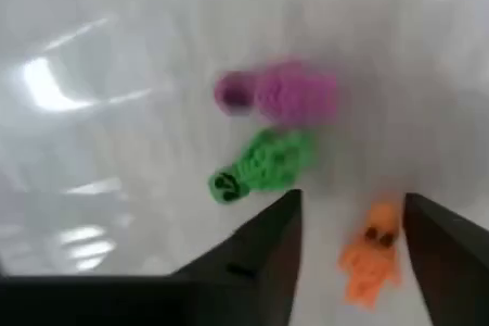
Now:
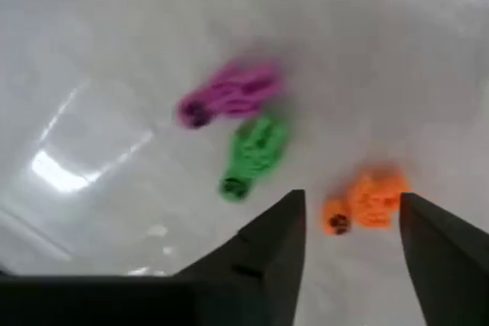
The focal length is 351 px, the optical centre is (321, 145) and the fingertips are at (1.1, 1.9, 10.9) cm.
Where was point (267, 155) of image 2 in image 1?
[277, 173]
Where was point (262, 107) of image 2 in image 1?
[299, 119]
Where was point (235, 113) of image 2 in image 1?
[269, 113]
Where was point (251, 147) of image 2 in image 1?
[266, 155]
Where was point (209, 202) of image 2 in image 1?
[194, 190]
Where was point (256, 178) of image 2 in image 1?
[253, 189]
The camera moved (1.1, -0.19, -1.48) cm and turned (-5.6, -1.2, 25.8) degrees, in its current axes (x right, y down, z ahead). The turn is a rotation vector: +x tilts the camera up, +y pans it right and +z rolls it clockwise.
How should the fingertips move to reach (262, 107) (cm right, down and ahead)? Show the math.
In image 1: (299, 119)
Lens distortion: small
Corrected for the turn = (299, 119) rotated by (5.6, 1.2, -25.8) degrees = (289, 96)
Parallax in x = 289 - 262 = 27 px
Pixels from centre = 289 - 321 = -32 px
Depth = (focal length * move right - pixels from centre * move ahead) / parallax = (351 * 1.1 - (-32) * (-1.48)) / 27 = (386.1 - 47.36) / 27 = 338.74 / 27 = 12.5 cm
Right of the camera = (x - centre x) * depth / focal length = (262 - 321) * 12.5 / 351 = -2.1 cm
Down from the camera = (y - centre y) * depth / focal length = (107 - 145) * 12.5 / 351 = -1.4 cm
From the fingertips = (right, down, depth) - fingertips = (-2.1, -1.4, 12.5) - (1.1, 1.9, 10.9) = (-3.2, -3.3, 1.6) cm
Between the fingers? no
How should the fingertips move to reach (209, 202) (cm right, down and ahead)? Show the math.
In image 1: (194, 190)
Lens distortion: small
Corrected for the turn = (194, 190) rotated by (5.6, 1.2, -25.8) degrees = (228, 204)
Parallax in x = 228 - 209 = 19 px
Pixels from centre = 228 - 321 = -93 px
Depth = (focal length * move right - pixels from centre * move ahead) / parallax = (351 * 1.1 - (-93) * (-1.48)) / 19 = (386.1 - 137.64) / 19 = 248.46 / 19 = 13.1 cm
Right of the camera = (x - centre x) * depth / focal length = (209 - 321) * 13.1 / 351 = -4.2 cm
Down from the camera = (y - centre y) * depth / focal length = (202 - 145) * 13.1 / 351 = 2.1 cm
From the fingertips = (right, down, depth) - fingertips = (-4.2, 2.1, 13.1) - (1.1, 1.9, 10.9) = (-5.3, 0.2, 2.2) cm
Between the fingers? no
